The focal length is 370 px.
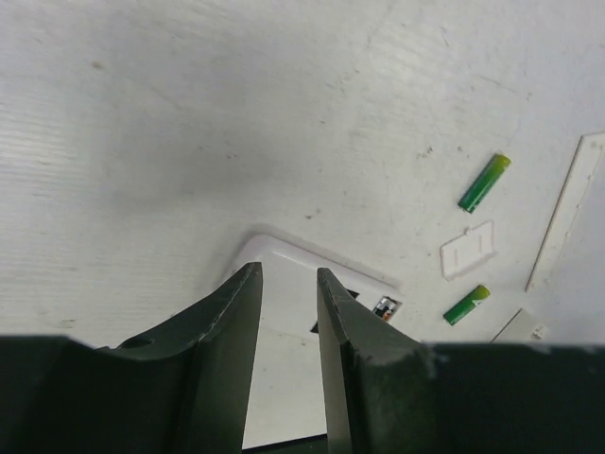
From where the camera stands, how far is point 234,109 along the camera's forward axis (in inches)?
6.78

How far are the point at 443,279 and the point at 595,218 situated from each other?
0.167 metres

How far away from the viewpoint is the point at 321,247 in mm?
231

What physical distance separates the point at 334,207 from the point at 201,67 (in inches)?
4.09

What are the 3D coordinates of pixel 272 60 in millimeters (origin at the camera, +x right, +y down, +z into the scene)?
(-13, -78, 168)

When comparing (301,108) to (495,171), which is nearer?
(301,108)

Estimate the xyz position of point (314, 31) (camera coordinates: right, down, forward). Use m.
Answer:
(0.006, -0.091, 0.169)

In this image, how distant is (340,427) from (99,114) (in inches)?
5.95

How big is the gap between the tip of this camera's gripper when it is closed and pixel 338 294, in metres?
0.044

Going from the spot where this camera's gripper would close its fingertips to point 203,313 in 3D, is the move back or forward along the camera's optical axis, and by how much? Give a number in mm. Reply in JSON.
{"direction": "back", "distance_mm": 56}

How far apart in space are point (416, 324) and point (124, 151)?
9.97 inches

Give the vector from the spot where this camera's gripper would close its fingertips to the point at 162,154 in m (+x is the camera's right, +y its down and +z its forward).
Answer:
(-0.059, -0.052, 0.021)

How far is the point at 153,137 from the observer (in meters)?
0.165

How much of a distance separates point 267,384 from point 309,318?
64 millimetres

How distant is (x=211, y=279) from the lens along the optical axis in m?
0.212

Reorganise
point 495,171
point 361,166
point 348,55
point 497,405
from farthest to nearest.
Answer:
point 495,171, point 361,166, point 348,55, point 497,405

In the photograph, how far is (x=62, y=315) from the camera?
0.189 metres

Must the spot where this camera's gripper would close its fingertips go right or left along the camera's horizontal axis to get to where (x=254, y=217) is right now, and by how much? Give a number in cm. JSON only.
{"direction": "left", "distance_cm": 2.0}

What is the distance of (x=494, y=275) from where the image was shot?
317 mm

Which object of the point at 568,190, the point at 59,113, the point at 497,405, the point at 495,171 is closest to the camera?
the point at 497,405

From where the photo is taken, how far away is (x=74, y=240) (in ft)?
0.569

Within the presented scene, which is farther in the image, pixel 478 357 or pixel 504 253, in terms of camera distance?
pixel 504 253

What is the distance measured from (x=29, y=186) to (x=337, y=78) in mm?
147

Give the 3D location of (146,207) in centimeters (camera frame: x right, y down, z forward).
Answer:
(-7.4, -1.1, 17.9)

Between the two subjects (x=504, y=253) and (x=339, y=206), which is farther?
(x=504, y=253)

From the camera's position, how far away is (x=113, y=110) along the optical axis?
15.4 cm

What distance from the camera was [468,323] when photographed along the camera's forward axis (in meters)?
0.337
